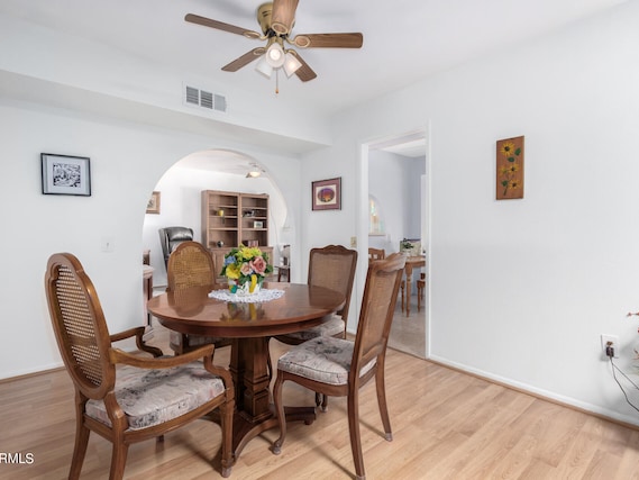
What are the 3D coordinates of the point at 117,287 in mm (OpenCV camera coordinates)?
(-1782, 416, 3024)

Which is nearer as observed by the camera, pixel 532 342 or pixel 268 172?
pixel 532 342

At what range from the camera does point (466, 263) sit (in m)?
2.78

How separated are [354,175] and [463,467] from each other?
2.73 m

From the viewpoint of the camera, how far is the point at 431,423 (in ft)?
6.71

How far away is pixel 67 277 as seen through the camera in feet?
4.15

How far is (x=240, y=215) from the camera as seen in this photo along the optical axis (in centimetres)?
746

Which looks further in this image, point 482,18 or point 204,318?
point 482,18

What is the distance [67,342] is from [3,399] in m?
1.55

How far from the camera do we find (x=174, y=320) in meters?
1.56

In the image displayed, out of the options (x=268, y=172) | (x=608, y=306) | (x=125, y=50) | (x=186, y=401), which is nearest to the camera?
(x=186, y=401)

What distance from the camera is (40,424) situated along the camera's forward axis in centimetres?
198

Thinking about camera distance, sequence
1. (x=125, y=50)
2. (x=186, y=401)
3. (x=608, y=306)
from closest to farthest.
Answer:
(x=186, y=401) < (x=608, y=306) < (x=125, y=50)

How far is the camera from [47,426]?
1.96 meters

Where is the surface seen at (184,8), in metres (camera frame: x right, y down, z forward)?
(-0.81, -1.38, 2.06)

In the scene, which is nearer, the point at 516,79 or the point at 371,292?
the point at 371,292

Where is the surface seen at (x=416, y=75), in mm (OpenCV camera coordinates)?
(820, -1397, 2966)

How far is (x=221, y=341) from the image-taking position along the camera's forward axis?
2291 millimetres

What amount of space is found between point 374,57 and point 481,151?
1.09 metres

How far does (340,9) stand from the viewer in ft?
6.79

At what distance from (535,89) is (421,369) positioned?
224 centimetres

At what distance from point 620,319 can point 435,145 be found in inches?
69.1

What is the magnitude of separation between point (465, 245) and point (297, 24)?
202 centimetres
